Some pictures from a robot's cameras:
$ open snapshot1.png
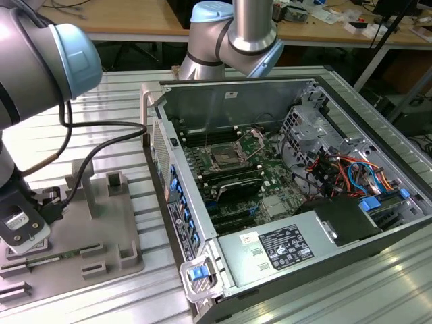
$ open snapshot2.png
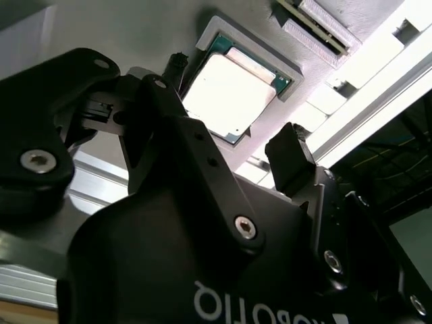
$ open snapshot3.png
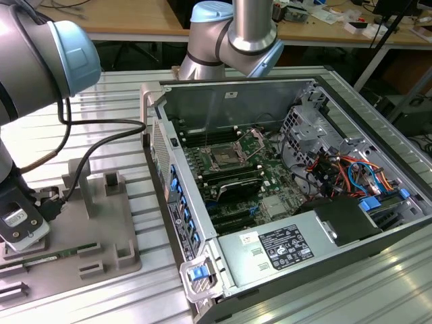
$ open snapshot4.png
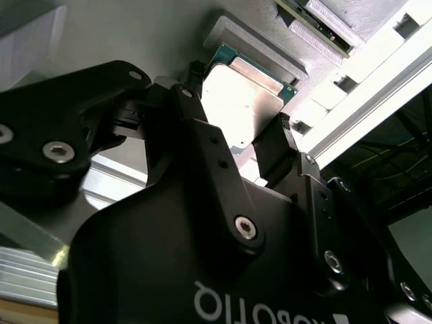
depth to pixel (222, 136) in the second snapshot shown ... 17 centimetres
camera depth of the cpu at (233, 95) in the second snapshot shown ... 15 centimetres
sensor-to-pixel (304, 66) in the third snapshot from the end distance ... 15 centimetres
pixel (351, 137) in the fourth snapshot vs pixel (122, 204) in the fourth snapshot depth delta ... 12 centimetres
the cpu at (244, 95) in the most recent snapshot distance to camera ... 15 centimetres
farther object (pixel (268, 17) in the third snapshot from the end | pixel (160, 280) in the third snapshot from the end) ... Pixel (268, 17) in the third snapshot from the end
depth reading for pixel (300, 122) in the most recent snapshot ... 19 centimetres
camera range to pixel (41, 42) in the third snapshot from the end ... 14 centimetres
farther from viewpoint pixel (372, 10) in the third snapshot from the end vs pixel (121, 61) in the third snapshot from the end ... Pixel (121, 61) in the third snapshot from the end
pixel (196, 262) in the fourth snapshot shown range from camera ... 7 centimetres
